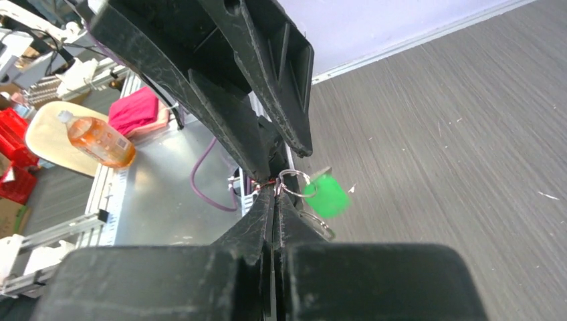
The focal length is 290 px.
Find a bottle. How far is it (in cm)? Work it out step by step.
Position in the image: (97, 140)
Edge pixels: (85, 153), (105, 122)
Size in the image = sqrt((105 - 85)**2 + (153 - 122)**2) = 37 px
Physical size ~ 9.5 cm
Distance from the camera = focal length * physical size / size in the image = 290 * 9.5 / 37 = 74.5 cm
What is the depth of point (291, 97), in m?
0.158
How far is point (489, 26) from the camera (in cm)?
64.7
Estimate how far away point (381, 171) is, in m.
0.549
